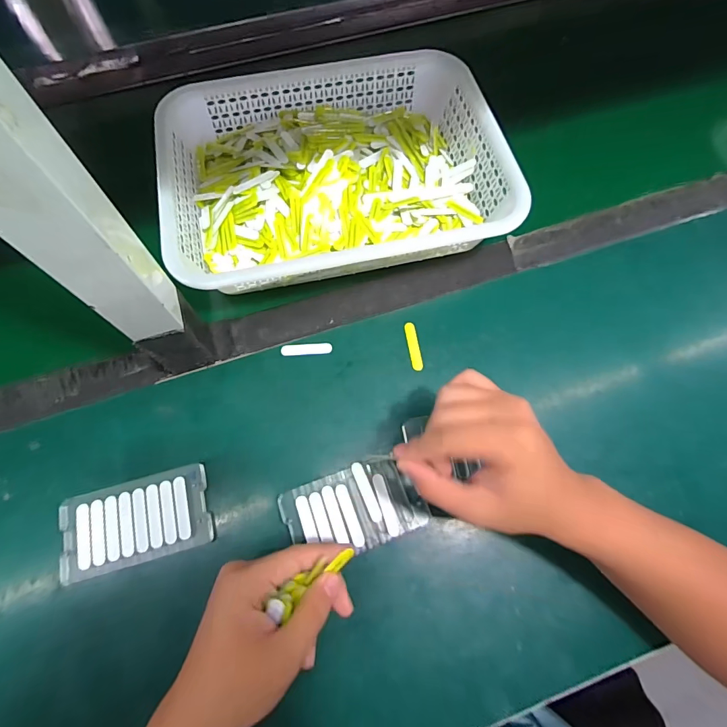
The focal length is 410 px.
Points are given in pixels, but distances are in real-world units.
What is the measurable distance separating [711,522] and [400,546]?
290 mm

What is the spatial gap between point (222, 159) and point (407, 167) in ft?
0.729

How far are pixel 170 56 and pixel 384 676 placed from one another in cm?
78.1

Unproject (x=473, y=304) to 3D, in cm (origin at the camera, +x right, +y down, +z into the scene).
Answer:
(11.6, -6.6, 44.3)

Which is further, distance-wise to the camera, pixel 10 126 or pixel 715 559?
pixel 715 559

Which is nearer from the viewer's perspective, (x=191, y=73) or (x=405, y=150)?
(x=405, y=150)

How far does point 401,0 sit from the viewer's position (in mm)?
605

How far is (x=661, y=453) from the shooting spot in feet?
1.390

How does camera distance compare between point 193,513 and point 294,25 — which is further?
point 294,25

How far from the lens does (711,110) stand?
2.701 ft

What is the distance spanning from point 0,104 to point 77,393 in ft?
1.057

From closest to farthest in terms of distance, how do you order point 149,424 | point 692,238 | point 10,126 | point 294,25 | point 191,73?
point 10,126 < point 149,424 < point 692,238 < point 191,73 < point 294,25

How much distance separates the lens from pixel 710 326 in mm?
454

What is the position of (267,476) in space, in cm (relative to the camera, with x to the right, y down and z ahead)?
(-9.1, 10.2, 38.5)

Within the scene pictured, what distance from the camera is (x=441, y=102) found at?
0.482 metres

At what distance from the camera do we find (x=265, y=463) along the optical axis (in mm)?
389

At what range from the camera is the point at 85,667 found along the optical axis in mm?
331

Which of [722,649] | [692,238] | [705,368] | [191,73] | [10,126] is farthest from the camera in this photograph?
[191,73]

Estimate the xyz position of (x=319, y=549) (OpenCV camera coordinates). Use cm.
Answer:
(-3.4, 13.1, 30.6)

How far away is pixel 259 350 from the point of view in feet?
1.366

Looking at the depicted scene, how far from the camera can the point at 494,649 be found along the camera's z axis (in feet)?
1.181

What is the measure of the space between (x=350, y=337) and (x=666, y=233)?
1.280ft

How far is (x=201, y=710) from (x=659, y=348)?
1.636ft
